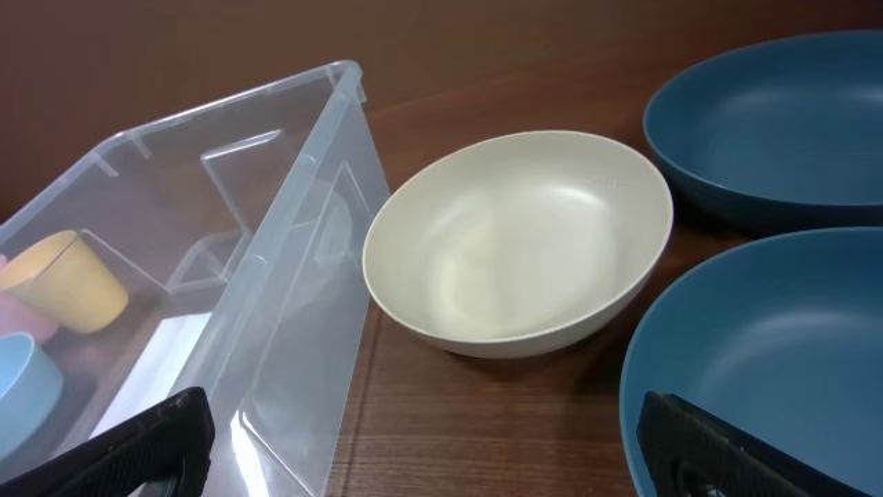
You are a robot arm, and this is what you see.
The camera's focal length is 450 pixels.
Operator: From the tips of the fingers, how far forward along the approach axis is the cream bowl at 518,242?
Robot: ~0.241 m
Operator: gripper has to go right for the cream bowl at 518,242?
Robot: yes
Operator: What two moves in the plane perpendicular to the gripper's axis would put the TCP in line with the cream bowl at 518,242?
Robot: 0.060 m to the right / 0.067 m down
